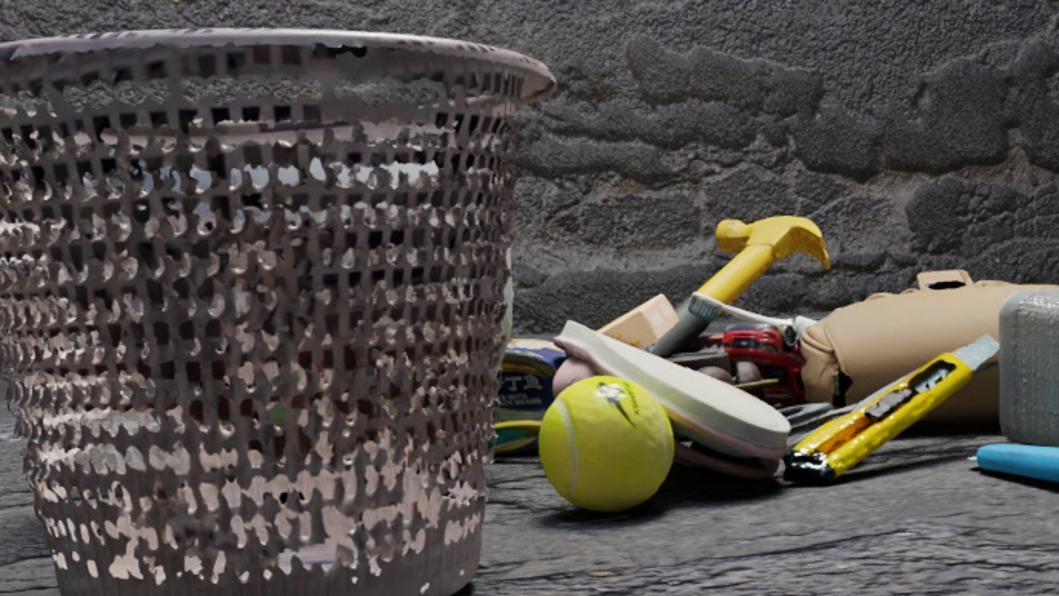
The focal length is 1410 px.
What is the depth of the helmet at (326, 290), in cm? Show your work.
Edge pixels: (150, 298), (512, 298)
Real size parallel to the image plane ≈ 20.0 cm
Size in pixels = 512 - 150 = 362 px
Distance = focal length * real size / size in pixels = 1410 * 20.0 / 362 = 77.9 cm
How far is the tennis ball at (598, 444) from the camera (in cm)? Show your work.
Edge pixels: (606, 375), (606, 512)
Real size parallel to the image plane ≈ 6.6 cm
Size in pixels = 512 - 375 = 137 px
Distance = focal length * real size / size in pixels = 1410 * 6.6 / 137 = 67.9 cm
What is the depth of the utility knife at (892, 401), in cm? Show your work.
Edge pixels: (788, 480), (991, 336)
Real size parallel to the image plane ≈ 13.8 cm
Size in pixels = sqrt((991 - 788)^2 + (480 - 336)^2) = 249 px
Distance = focal length * real size / size in pixels = 1410 * 13.8 / 249 = 78.1 cm
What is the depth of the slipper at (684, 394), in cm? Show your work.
Edge pixels: (553, 339), (789, 438)
Real size parallel to the image plane ≈ 14.8 cm
Size in pixels = sqrt((789 - 553)^2 + (438 - 339)^2) = 256 px
Distance = focal length * real size / size in pixels = 1410 * 14.8 / 256 = 81.5 cm
